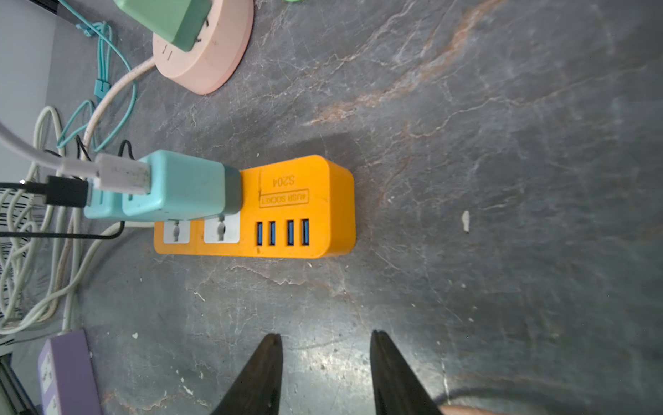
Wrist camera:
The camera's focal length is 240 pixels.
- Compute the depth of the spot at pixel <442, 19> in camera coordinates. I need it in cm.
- 12.6 cm
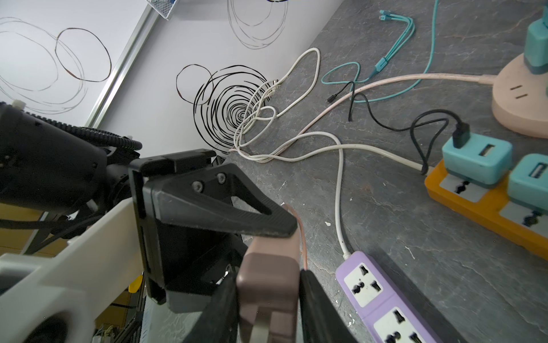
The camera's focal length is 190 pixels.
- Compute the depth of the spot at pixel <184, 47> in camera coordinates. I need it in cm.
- 58.5 cm
